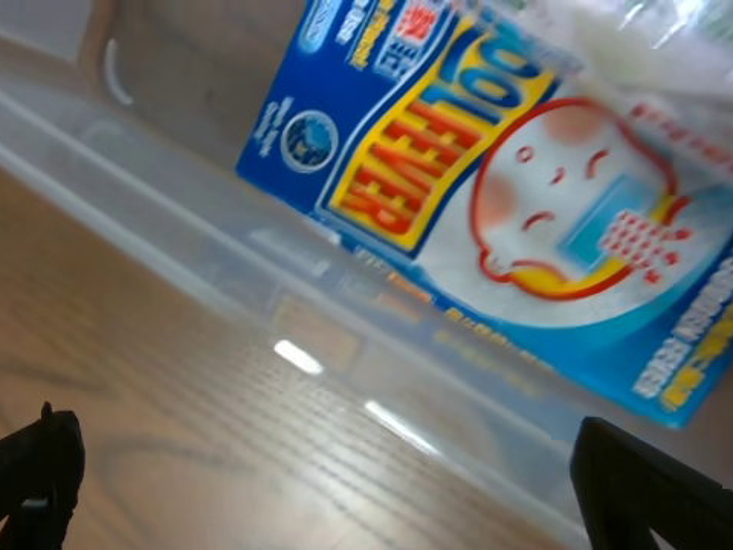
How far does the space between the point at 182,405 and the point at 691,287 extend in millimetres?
218

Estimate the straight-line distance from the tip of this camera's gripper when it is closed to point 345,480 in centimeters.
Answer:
14.3

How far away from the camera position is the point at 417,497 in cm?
21.6

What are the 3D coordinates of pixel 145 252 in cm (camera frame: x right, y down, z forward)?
(-11.0, -1.1, 23.8)

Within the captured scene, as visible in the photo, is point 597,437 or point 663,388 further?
point 663,388

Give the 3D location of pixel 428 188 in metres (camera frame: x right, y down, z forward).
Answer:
(0.020, -0.028, 0.164)

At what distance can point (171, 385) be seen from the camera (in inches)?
9.61

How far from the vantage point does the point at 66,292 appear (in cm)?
25.5

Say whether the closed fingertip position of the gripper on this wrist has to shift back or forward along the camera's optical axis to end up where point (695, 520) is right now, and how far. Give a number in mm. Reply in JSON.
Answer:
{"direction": "back", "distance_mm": 26}

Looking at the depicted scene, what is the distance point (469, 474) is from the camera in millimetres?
209

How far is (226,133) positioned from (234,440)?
0.480ft

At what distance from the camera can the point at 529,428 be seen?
200mm

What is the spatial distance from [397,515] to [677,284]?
146mm

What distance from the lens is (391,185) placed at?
0.167m

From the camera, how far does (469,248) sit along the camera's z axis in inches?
6.48

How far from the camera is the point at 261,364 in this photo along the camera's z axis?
0.229 metres

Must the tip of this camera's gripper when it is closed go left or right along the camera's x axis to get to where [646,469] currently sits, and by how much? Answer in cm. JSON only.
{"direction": "right", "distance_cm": 5.0}

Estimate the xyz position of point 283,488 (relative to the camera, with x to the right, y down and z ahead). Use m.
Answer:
(-0.040, 0.102, 0.234)

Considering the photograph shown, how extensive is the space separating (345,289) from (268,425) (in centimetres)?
7.8

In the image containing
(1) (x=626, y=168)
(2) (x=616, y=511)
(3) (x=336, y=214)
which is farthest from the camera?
(3) (x=336, y=214)

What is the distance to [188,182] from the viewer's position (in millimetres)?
227

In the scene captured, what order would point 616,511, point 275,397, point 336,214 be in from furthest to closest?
point 275,397, point 336,214, point 616,511

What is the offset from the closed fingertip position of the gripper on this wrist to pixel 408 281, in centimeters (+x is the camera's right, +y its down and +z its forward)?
(2.2, -3.2, 7.9)

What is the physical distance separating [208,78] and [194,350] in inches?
5.04

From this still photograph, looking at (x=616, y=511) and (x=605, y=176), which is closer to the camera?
(x=616, y=511)

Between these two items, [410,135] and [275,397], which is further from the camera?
[275,397]

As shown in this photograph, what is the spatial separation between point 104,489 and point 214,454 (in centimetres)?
8.0
